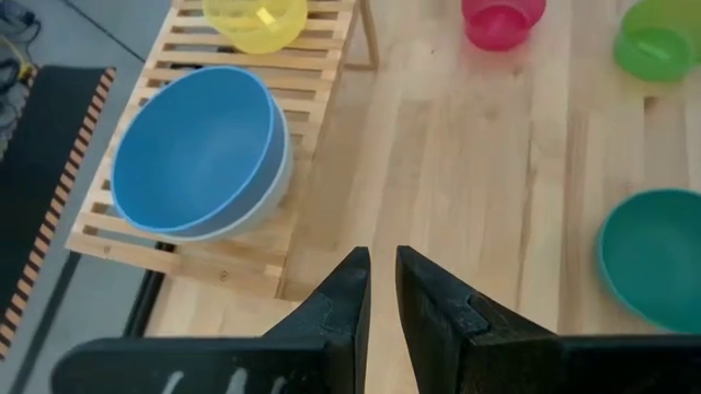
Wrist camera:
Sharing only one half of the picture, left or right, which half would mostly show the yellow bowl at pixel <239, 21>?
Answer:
Left.
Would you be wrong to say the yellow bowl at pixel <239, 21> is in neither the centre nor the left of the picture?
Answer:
Yes.
